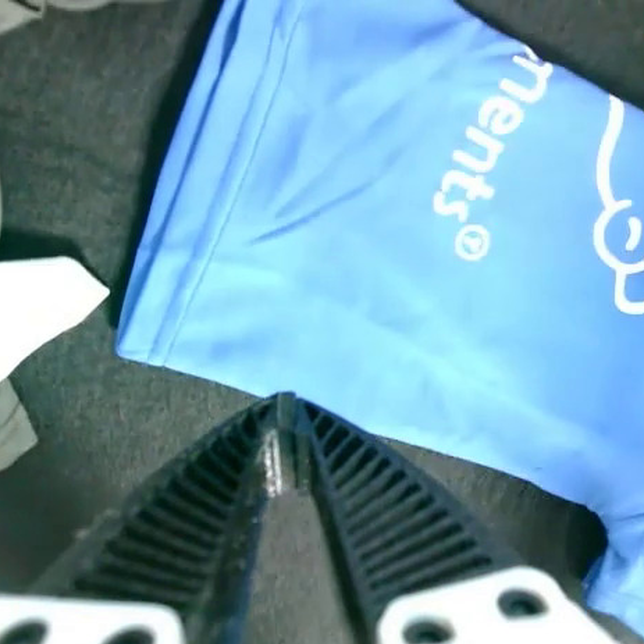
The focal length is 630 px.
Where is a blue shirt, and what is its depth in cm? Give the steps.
Pixel: (412, 228)
Endpoints: (435, 449), (625, 104)
Size in pixels = √((625 − 435)² + (449 − 104)²) = 394 px
Real size ≈ 14.4 cm
Distance = focal length × real size ÷ size in pixels = 630 × 14.4 ÷ 394 = 23.0 cm
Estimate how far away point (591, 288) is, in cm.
24.2
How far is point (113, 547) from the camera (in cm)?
8.7
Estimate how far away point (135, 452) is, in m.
0.260
